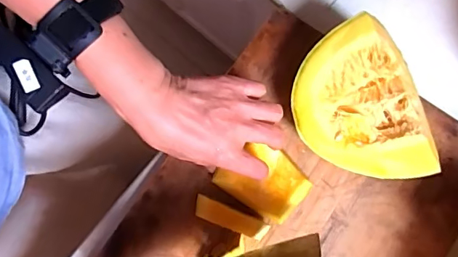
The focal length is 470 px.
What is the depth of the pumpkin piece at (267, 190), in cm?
44.4
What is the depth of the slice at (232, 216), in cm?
44.8
